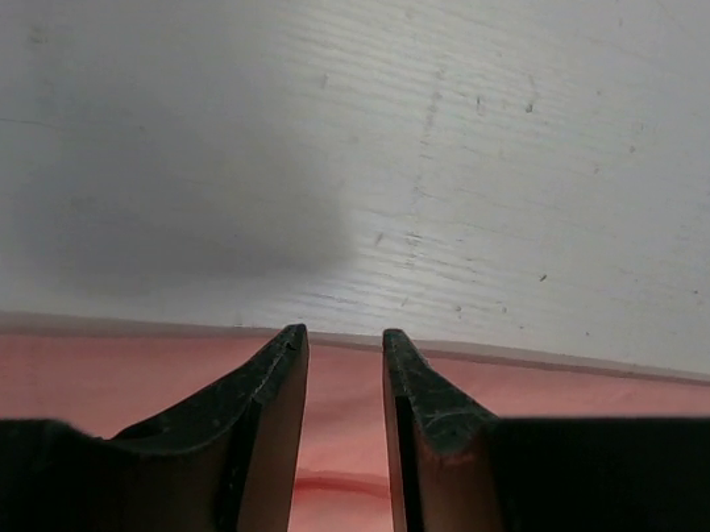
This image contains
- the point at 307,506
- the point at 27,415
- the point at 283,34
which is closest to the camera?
the point at 283,34

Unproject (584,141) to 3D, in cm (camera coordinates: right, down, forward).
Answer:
(7.7, -4.2, 17.3)

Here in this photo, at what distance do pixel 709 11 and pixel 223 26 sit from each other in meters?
0.15

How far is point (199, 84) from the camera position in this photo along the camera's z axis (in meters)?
0.15

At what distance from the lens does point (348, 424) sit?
19.2cm

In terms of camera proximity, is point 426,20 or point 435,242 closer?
point 426,20

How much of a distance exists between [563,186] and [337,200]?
0.257 ft

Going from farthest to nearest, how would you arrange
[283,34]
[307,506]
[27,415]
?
1. [307,506]
2. [27,415]
3. [283,34]

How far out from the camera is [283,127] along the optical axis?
154 mm

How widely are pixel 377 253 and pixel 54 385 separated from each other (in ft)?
0.38

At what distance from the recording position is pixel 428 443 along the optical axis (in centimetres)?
6.6

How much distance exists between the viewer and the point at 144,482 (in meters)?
0.05

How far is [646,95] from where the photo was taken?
17.1cm

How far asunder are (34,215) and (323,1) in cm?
10.3

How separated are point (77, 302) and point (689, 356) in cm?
24.0

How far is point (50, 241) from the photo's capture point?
0.15 metres

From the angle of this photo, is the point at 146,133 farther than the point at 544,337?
No

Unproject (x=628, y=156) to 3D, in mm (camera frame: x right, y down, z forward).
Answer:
(95, -38, 178)

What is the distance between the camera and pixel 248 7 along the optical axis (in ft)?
0.46

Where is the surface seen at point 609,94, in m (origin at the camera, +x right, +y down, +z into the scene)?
(0.083, -0.056, 0.168)

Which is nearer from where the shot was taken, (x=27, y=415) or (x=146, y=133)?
(x=146, y=133)

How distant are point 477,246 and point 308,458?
10.1 centimetres

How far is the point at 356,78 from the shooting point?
0.15 metres
